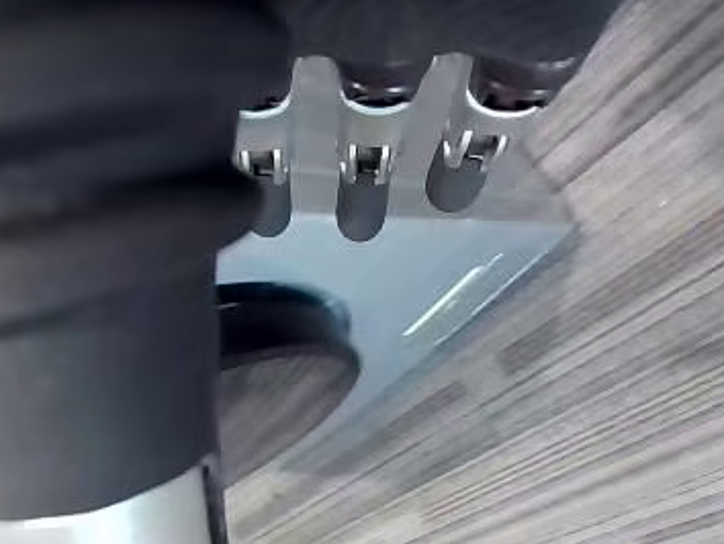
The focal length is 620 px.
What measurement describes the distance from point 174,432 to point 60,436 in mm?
18

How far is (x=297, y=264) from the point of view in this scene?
1.302 ft

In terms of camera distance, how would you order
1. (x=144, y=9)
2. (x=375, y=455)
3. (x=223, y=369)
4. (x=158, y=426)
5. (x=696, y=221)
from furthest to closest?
(x=375, y=455) > (x=696, y=221) > (x=223, y=369) > (x=158, y=426) > (x=144, y=9)

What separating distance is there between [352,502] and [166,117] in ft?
2.777

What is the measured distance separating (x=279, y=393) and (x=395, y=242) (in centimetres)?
13.8

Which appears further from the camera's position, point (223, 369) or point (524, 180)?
point (524, 180)

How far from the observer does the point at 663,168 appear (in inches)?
24.29

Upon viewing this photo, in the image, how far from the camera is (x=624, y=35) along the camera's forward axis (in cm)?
63.2

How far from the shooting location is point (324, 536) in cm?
87.4

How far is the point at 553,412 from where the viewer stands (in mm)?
677

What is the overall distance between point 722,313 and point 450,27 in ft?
1.908

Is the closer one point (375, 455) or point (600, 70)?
point (600, 70)

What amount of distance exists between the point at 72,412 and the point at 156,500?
0.070 feet

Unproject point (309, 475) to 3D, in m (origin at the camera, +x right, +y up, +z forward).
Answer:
(-0.075, -0.300, 0.884)

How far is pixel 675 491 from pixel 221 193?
66.4 cm

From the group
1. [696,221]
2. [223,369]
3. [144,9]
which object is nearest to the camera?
[144,9]

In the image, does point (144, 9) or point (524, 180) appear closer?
point (144, 9)

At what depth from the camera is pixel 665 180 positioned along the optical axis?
616mm

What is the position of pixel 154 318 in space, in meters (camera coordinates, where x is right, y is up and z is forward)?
(-0.026, -0.005, 0.075)

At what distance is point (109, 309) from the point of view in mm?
66

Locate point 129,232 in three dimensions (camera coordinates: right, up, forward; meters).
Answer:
(-0.024, 0.004, 0.062)

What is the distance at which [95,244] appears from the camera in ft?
0.196

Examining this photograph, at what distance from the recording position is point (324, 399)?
0.523 m
